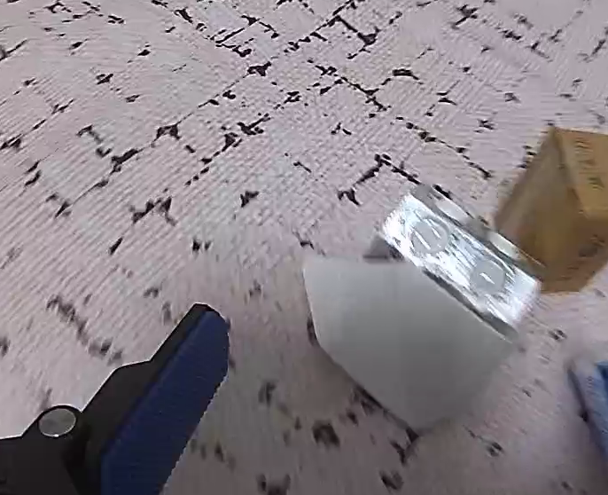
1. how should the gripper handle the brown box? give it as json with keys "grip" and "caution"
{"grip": "close gently on two opposite sides", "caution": "don't squeeze hard enough to crush it"}
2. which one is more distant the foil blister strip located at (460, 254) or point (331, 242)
Point (331, 242) lies farther out.
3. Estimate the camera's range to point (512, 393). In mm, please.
Somewhere near 143 mm.
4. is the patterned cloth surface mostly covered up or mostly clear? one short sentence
it's mostly clear, with just a few things on the right side.
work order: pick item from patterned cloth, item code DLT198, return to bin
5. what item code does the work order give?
it's DLT198
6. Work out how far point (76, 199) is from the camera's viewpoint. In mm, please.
162 mm.
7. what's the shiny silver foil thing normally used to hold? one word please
pills
